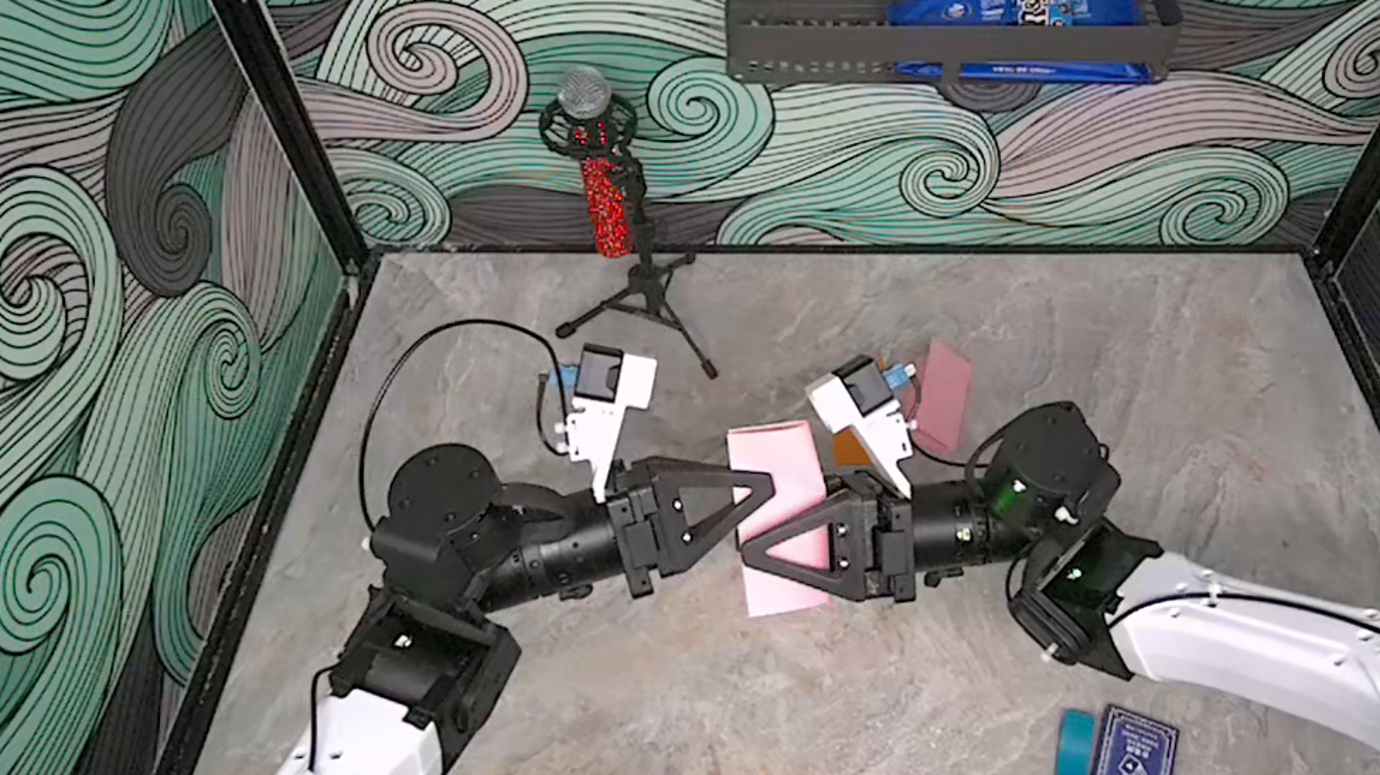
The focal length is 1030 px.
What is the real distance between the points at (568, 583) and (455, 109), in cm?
68.6
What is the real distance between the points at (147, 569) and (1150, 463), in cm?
93.9
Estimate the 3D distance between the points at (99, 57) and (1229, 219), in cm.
117.2
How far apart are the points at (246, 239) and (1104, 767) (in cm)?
94.6
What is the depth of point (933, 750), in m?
0.863
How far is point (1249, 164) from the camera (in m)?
1.197
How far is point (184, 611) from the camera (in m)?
0.944
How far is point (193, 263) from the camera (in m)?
0.960
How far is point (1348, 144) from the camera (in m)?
1.164
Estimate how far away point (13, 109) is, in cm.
74.1
